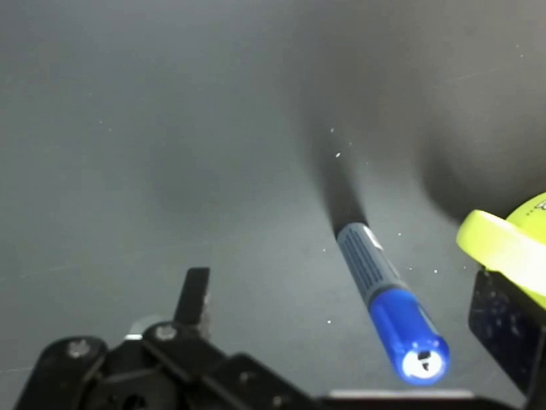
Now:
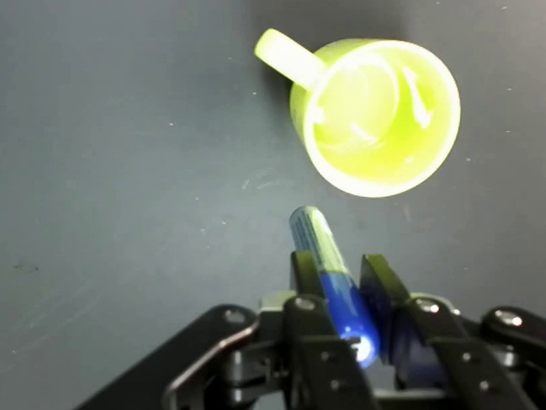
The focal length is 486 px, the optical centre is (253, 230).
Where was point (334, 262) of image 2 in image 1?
moved
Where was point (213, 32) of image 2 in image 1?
[377, 208]
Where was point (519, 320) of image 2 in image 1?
on the gripper
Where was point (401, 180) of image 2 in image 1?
out of view
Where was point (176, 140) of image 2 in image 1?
[338, 340]
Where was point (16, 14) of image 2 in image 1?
[135, 227]
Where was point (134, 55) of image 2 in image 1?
[279, 250]
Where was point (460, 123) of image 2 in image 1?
out of view
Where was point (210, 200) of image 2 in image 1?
hidden
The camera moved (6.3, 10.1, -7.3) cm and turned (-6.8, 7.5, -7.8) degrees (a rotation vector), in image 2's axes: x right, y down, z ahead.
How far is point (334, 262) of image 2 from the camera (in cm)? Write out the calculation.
Match in image 1: it moved, so can't triangulate
Depth ≈ 17.5 cm
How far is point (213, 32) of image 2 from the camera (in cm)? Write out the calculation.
Match in image 1: (377, 208)
Lens distortion: small
With the camera's turn undone = (377, 208) rotated by (6.8, -7.5, 7.8) degrees = (318, 164)
Shift in y = 164 − 32 = 132 px
Pixels from centre = 164 − 230 = -66 px
Depth = (focal length × move down − pixels from centre × move ahead) ÷ shift = (486 × 10.1 − (-66) × (-7.3)) ÷ 132 = (4908.6 − 481.8) ÷ 132 = 4426.8 ÷ 132 = 33.5 cm
